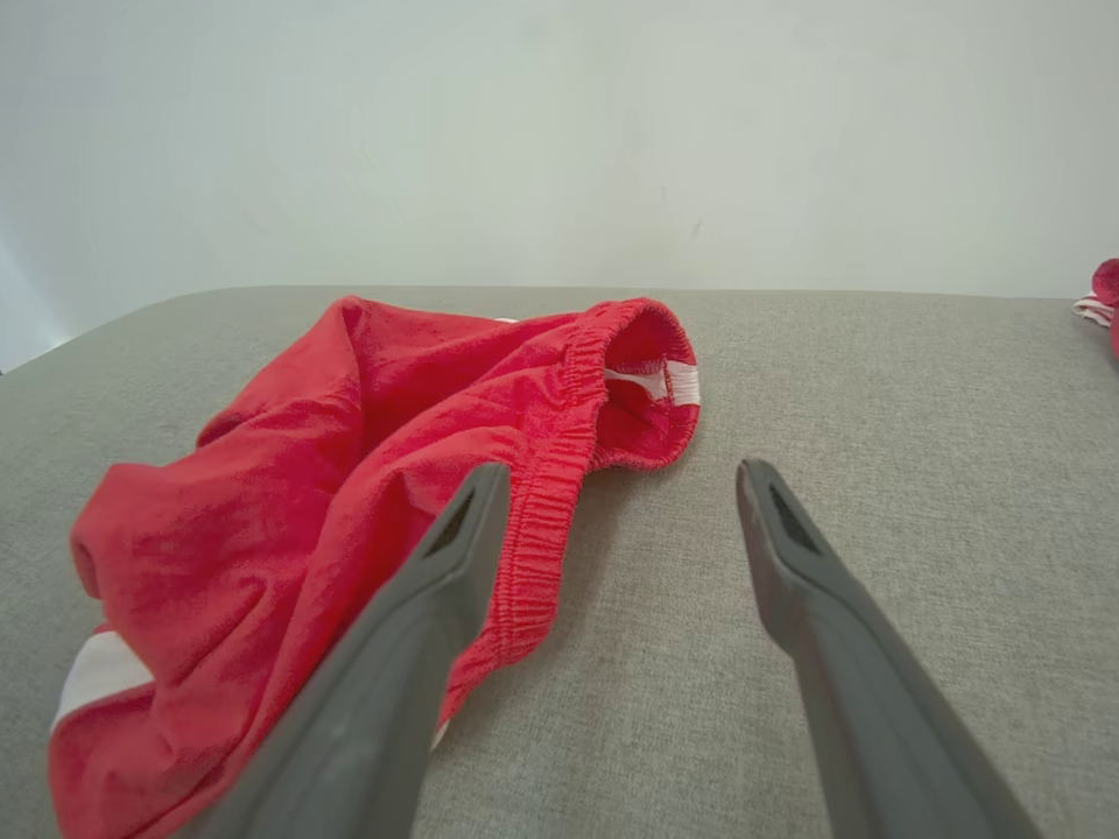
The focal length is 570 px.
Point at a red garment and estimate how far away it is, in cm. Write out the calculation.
Position in the image: (239, 543)
Edge pixels: (50, 762), (666, 309)
Size in pixels = √((666 − 50)² + (762 − 309)²) = 765 px
Physical size ≈ 23.8 cm
Distance = focal length × physical size / size in pixels = 570 × 23.8 / 765 = 17.7 cm
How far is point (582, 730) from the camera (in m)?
0.17
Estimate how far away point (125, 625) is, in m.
0.15
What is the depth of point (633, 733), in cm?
16.4
